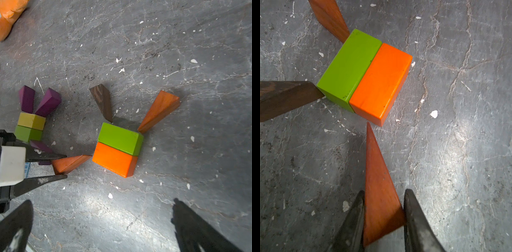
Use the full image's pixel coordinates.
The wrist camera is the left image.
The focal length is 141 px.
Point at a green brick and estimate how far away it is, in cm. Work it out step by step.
Pixel: (27, 132)
Edge pixels: (14, 132), (41, 138)
Apparent size = √((41 - 14)² + (138 - 132)²) = 28 px
Real size ≈ 6.4 cm
Distance from the camera = focal length × real size / apparent size = 141 × 6.4 / 28 = 32.2 cm
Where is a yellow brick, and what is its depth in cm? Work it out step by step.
Pixel: (31, 120)
Edge pixels: (18, 118), (44, 124)
Apparent size = √((44 - 18)² + (124 - 118)²) = 27 px
Real size ≈ 6.3 cm
Distance from the camera = focal length × real size / apparent size = 141 × 6.3 / 27 = 32.9 cm
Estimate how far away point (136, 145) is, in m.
0.190
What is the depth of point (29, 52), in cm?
43.0
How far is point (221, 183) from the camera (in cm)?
16.3
